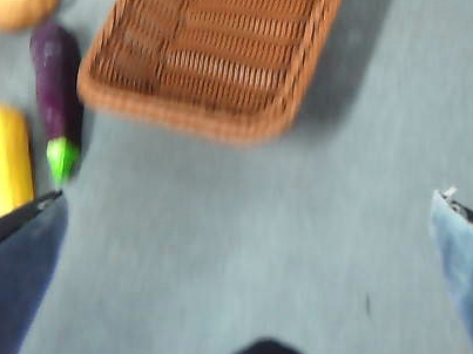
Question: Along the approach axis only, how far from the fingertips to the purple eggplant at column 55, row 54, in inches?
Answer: 13.9 in.

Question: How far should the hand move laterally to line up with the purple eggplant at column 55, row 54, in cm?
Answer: Left by 18.7 cm.

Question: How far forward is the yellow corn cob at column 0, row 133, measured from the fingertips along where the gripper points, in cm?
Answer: 30.7 cm.

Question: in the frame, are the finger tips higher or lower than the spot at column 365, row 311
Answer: Higher.

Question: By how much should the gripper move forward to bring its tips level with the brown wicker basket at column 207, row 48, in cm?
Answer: 32.8 cm.

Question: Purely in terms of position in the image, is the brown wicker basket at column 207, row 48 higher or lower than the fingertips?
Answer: Higher.

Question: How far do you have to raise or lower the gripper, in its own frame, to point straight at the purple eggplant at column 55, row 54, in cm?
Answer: Down by 6.2 cm.

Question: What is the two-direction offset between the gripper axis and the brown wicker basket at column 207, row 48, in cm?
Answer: Left by 4.6 cm, down by 4.9 cm.

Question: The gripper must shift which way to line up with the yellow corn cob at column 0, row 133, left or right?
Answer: Left.

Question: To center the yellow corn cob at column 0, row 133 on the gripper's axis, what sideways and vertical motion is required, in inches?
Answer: Left by 8.9 in, down by 4.7 in.

